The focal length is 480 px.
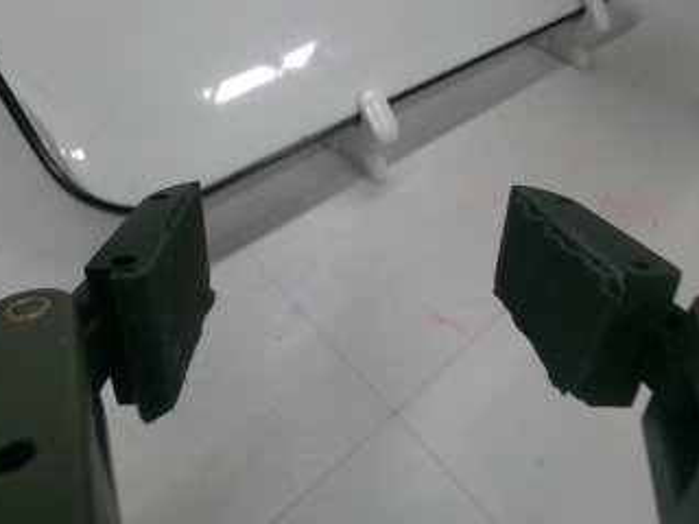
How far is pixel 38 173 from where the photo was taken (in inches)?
7.67

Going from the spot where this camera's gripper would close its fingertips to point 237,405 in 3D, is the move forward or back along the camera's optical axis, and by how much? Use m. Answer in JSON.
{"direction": "forward", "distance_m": 0.043}

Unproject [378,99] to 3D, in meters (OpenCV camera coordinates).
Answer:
(0.012, -0.066, 0.194)

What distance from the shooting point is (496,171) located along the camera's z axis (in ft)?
0.76

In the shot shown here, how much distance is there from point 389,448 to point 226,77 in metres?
0.14

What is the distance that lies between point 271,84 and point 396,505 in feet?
0.48

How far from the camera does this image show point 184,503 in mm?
132

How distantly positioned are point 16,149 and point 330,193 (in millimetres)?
141

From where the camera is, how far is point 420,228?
20.4 centimetres

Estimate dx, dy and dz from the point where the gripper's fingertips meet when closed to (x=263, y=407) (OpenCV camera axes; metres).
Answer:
(-0.027, 0.051, 0.044)

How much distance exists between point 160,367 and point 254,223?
0.392 ft

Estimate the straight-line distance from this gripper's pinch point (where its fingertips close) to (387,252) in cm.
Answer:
8.9

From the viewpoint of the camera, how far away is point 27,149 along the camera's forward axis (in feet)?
0.66

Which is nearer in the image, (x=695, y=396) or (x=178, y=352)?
(x=695, y=396)

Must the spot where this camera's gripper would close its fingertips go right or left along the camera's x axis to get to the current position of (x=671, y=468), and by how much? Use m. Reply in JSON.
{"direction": "right", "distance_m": 0.046}

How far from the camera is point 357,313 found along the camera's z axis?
176mm

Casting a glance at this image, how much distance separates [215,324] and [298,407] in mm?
42

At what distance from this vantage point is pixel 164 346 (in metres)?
0.08

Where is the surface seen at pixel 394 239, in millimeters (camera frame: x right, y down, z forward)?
(18, -10, 199)

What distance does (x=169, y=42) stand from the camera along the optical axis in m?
0.15

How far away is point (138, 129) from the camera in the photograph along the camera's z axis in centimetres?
15.0

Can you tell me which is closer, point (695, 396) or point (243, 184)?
point (695, 396)

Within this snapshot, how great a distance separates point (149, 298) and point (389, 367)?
0.347 feet

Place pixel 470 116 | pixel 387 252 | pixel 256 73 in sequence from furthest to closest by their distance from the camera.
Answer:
pixel 470 116
pixel 387 252
pixel 256 73

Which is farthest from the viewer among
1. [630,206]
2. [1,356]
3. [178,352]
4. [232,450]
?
[630,206]

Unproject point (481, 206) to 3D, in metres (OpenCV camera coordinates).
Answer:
(0.059, -0.025, 0.216)

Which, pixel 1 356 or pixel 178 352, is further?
pixel 178 352
